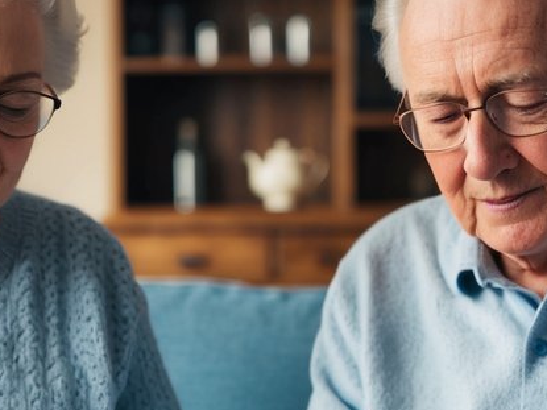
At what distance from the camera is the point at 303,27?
19.1 feet

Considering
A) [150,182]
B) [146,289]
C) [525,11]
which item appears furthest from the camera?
[150,182]

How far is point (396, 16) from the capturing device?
5.00 ft

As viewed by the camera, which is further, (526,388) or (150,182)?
(150,182)

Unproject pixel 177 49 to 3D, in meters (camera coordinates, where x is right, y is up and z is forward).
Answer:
(-0.39, 0.62, 5.71)

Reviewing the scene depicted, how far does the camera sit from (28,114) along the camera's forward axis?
4.91 feet

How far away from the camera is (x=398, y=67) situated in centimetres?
153

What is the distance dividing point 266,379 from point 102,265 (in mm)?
554

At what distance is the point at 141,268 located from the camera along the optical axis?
5400 millimetres

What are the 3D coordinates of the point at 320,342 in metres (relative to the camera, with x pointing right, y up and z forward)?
(0.05, -0.16, 1.64)

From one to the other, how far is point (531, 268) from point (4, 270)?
22.6 inches

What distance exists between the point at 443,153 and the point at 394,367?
258 millimetres

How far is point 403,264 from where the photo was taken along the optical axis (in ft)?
5.35

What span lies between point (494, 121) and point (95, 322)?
49cm

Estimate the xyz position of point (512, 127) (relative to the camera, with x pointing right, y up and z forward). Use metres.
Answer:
(0.23, 0.08, 1.42)

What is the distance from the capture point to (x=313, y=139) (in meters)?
5.98

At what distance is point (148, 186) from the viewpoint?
6.01 m

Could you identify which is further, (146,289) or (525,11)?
(146,289)

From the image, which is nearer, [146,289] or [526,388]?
[526,388]

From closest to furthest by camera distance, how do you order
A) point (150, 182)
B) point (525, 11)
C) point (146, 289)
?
1. point (525, 11)
2. point (146, 289)
3. point (150, 182)

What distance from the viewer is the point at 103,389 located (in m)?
1.55

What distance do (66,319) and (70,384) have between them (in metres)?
0.08

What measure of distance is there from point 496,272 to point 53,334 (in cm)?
49
